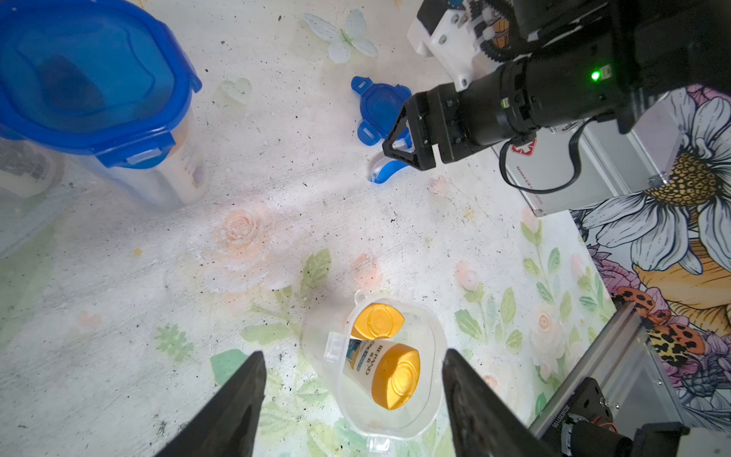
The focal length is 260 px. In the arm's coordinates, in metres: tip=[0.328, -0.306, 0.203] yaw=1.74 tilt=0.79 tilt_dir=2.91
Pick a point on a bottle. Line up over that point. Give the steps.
Bottle: pixel (379, 321)
Spot straight below the gripper: (289, 317)
Error right in the image ≈ 0.046 m
Error up in the image ≈ 0.005 m
Image right, in the arm's axes = (cos(yaw), sin(yaw)) = (cos(1.74), sin(1.74)) = (-0.168, 0.986)
Image up, in the arm's axes = (-sin(yaw), cos(yaw)) = (-0.986, -0.168)
Move = error right × image right + error up × image up = 0.046 × (-0.168, 0.986) + 0.005 × (-0.986, -0.168) = (-0.013, 0.045) m
Goal = tip + move = (0.328, -0.306) + (-0.013, 0.045) = (0.315, -0.261) m
Distance to move = √((-0.013)² + 0.045²) = 0.047 m
Lined up already (within 0.02 m)? 0.047 ≥ 0.02, so no
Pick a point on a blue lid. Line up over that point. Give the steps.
Blue lid: pixel (382, 97)
Spot straight below the gripper: (289, 317)
Error right in the image ≈ 0.118 m
Error up in the image ≈ 0.285 m
Image right, in the arm's axes = (cos(yaw), sin(yaw)) = (cos(1.74), sin(1.74)) = (-0.168, 0.986)
Image up, in the arm's axes = (-sin(yaw), cos(yaw)) = (-0.986, -0.168)
Move = error right × image right + error up × image up = 0.118 × (-0.168, 0.986) + 0.285 × (-0.986, -0.168) = (-0.301, 0.068) m
Goal = tip + move = (0.328, -0.306) + (-0.301, 0.068) = (0.027, -0.238) m
Distance to move = √((-0.301)² + 0.068²) = 0.309 m
Lined up already (within 0.02 m)? 0.309 ≥ 0.02, so no
